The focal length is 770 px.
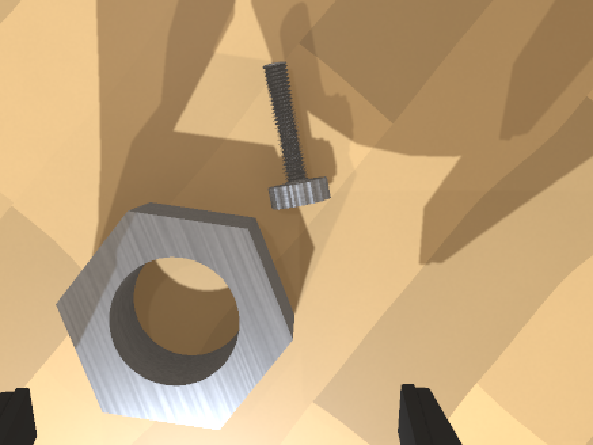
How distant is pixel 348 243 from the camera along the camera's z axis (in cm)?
16.1

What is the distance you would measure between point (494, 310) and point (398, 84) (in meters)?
0.051

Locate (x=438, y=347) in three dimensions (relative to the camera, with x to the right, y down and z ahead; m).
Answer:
(0.030, 0.026, 0.163)

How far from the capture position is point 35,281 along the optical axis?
0.163 metres

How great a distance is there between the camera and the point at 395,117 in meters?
0.158

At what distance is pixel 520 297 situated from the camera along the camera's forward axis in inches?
6.36

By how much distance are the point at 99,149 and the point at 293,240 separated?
4.4 cm

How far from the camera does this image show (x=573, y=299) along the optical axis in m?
0.161

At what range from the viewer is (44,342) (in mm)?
164

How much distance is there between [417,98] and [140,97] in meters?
0.057

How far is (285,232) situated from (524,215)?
5.0cm

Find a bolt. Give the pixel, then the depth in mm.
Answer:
(291,158), 151 mm

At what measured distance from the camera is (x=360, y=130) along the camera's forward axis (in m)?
0.158

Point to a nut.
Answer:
[158, 371]

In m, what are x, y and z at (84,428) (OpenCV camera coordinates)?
(-0.046, 0.044, 0.166)

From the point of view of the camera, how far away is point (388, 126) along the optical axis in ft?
0.519
